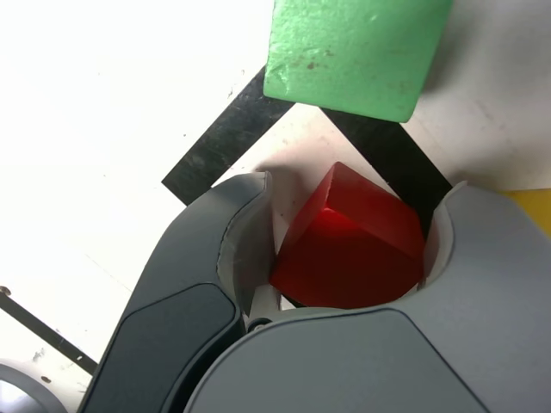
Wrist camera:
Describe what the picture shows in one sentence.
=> A grey gripper has its fingers on either side of a red block, with a green block nearby and black strips on a white surface.
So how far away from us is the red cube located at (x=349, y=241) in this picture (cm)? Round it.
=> 11 centimetres
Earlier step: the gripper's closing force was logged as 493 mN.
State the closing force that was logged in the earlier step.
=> 493 mN
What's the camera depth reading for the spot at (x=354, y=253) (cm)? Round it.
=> 11 centimetres
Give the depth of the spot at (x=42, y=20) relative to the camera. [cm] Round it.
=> 14 centimetres
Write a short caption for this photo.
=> A robot gripper closes around a red block beside a green one on a white surface.
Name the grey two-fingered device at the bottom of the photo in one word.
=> Gripper
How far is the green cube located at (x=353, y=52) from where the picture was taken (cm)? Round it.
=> 8 centimetres
